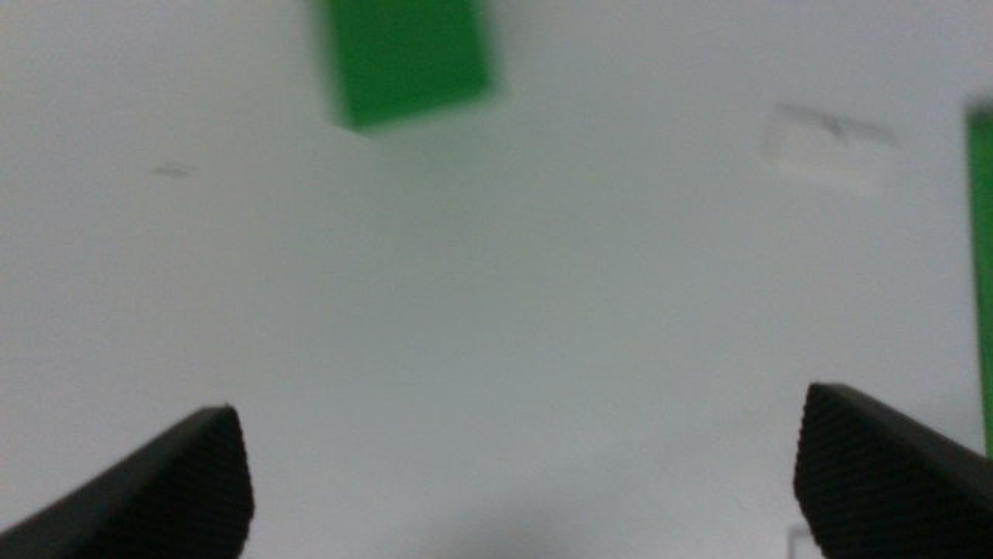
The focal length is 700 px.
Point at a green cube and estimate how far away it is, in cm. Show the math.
Pixel: (407, 59)
Opposite edges: (337, 64), (485, 46)
Size in the image = √((485 - 337)² + (64 - 46)²) = 149 px
True size ≈ 4.6 cm
Depth = focal length · true size / size in the image = 700 · 4.6 / 149 = 21.6 cm
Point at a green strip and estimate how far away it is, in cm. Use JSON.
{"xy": [982, 264], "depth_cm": 28.8}
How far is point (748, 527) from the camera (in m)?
0.298
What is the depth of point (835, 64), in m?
0.273
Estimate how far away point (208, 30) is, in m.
0.258
